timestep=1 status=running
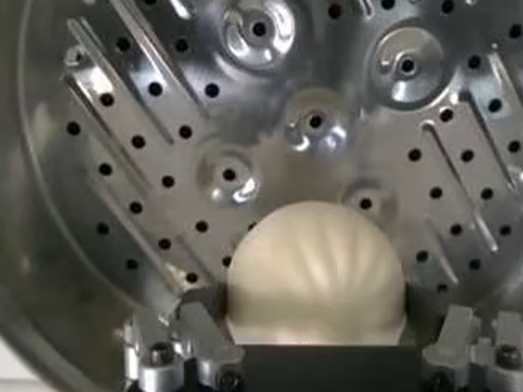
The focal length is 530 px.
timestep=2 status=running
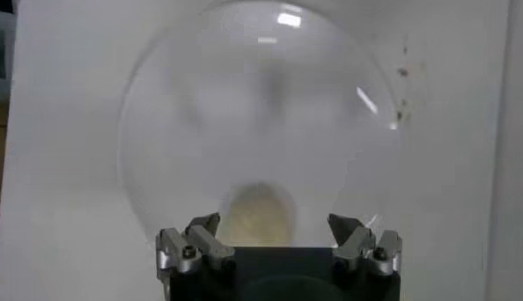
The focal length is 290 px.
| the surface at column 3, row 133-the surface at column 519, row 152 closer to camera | surface at column 519, row 152 |
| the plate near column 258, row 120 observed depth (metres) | 0.339 |
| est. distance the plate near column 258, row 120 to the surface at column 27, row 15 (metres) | 0.268 |
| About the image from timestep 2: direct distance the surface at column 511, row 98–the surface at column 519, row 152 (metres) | 0.074 |
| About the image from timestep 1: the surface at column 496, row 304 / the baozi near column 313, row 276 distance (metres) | 0.117 |
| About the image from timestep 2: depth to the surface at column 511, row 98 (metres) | 0.382 |
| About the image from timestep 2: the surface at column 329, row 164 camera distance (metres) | 0.353 |
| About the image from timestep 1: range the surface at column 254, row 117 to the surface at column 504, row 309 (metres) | 0.164 |
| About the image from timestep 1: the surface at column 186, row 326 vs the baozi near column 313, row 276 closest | surface at column 186, row 326 |
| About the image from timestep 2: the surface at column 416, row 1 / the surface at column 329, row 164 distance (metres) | 0.240 |
